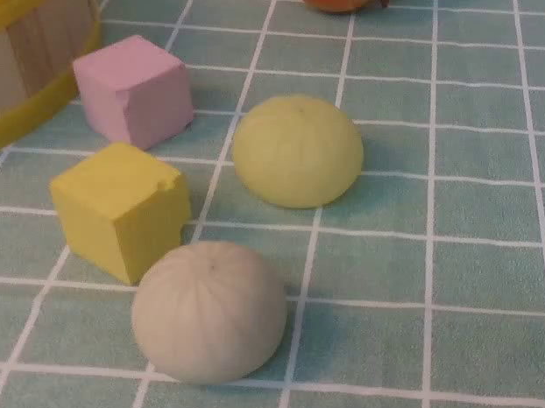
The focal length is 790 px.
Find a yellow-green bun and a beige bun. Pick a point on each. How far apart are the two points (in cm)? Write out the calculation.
Yellow-green bun: at (297, 151), depth ≈ 32.5 cm
Beige bun: at (210, 324), depth ≈ 25.6 cm
Gap across the image ≈ 6.7 cm
Depth gap = 32.5 - 25.6 = 6.9 cm
Straight-line distance = √(gap across the image² + depth gap²) = √(6.7² + 6.9²) = 9.6 cm
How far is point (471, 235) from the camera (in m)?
0.336
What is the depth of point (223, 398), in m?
0.277
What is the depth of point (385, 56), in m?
0.440
